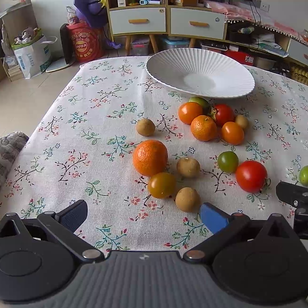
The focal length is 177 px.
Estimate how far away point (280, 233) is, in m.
0.068
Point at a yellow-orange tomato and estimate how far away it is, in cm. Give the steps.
Location: (161, 184)
Edge pixels: (147, 185), (176, 185)
Span in the image = 176 - 147 = 29 px
Actual span ≈ 3.0 cm
Depth = focal length * actual span / span in the image = 177 * 3.0 / 29 = 18.3 cm
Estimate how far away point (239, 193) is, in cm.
18.9
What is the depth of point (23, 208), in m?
0.193
